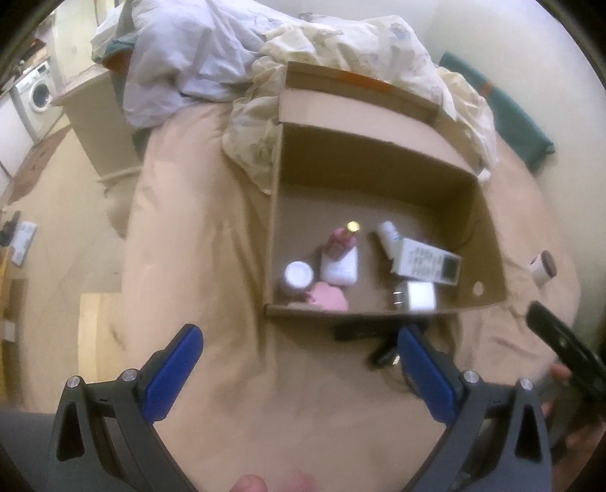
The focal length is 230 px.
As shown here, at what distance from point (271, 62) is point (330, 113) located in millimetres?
211

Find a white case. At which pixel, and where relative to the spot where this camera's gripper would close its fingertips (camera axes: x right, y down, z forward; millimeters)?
[340, 267], offset (45, -23, 128)

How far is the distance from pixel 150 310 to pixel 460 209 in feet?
1.45

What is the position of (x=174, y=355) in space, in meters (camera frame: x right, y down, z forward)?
(-0.051, 0.040, 0.079)

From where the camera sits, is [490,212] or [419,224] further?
[419,224]

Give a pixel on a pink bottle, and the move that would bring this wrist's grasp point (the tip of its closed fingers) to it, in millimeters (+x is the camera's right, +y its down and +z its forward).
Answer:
(341, 240), offset (40, -51, 97)

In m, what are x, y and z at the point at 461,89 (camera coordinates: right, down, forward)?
(0.412, -0.430, 0.371)

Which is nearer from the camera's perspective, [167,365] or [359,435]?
[167,365]

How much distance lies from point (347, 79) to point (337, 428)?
1.608 ft

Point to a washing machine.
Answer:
[38,93]

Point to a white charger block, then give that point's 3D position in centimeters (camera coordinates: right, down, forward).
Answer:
(419, 297), at (14.4, 4.9, 25.5)

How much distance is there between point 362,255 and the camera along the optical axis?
11.41 inches

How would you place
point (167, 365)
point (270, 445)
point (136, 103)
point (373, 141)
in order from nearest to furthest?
point (167, 365) → point (270, 445) → point (373, 141) → point (136, 103)

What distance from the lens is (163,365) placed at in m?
0.07

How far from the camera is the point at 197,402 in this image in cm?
18.8

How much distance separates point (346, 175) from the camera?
0.29 meters

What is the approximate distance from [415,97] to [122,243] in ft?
3.37

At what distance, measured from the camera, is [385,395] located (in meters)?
0.22

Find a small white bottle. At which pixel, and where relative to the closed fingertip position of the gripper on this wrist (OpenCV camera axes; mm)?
[387, 234], offset (111, -64, 151)

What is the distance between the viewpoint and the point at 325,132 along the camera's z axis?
219 millimetres

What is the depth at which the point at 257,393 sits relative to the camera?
0.671 ft

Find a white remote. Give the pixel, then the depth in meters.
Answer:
(428,261), 0.264 meters

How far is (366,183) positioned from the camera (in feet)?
0.99
